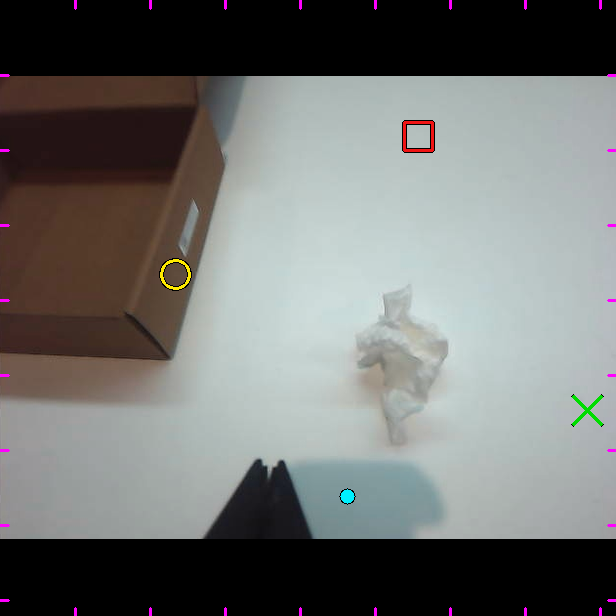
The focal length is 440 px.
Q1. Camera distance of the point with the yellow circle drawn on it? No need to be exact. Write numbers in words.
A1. twenty-nine centimetres

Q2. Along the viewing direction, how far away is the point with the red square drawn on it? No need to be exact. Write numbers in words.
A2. thirty-nine centimetres

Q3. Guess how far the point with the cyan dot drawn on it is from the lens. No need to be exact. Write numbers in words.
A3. twenty-four centimetres

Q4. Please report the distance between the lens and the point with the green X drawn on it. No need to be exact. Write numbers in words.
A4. twenty-five centimetres

